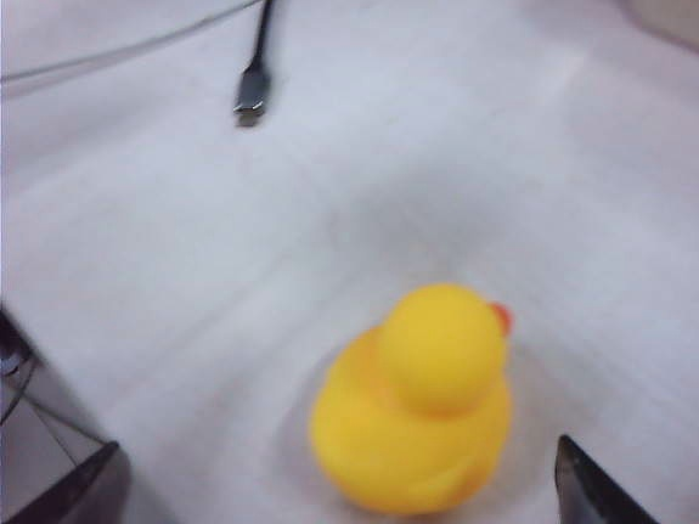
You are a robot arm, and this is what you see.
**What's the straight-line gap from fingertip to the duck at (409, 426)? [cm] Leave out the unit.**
2.5

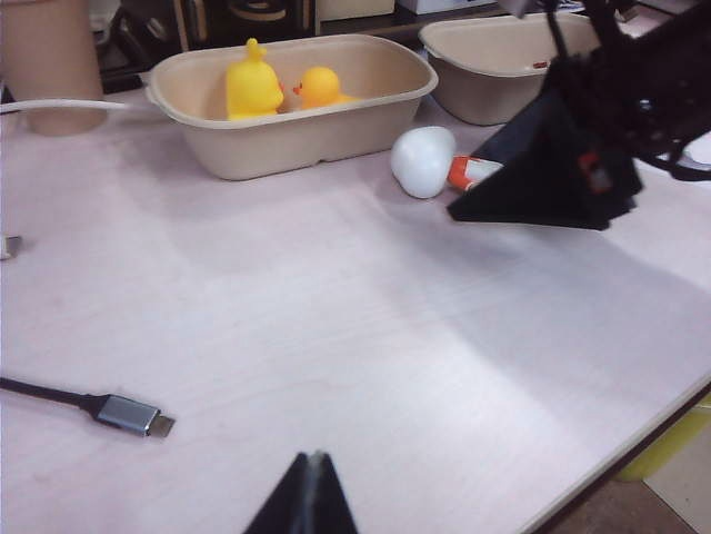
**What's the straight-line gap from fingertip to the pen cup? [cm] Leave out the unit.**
33.5

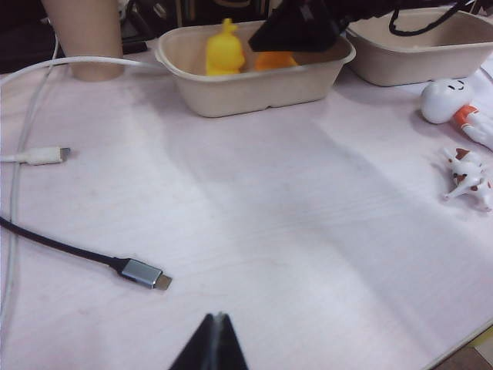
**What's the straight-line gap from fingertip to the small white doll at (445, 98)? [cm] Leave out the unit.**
31.0

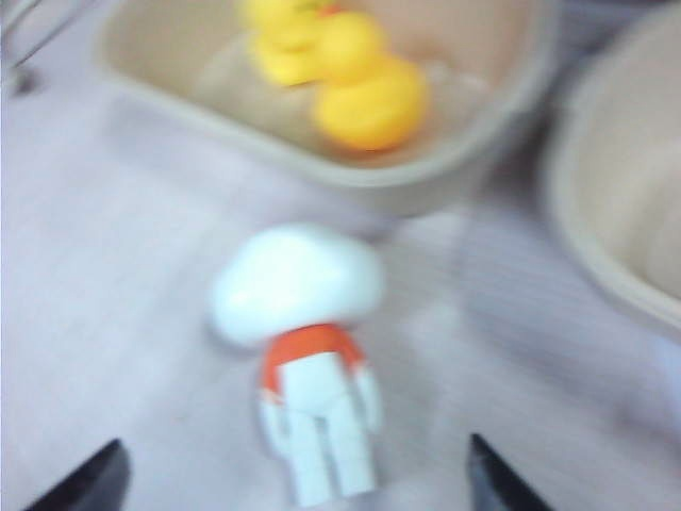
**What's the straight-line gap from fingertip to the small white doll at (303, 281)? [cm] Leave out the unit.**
6.2

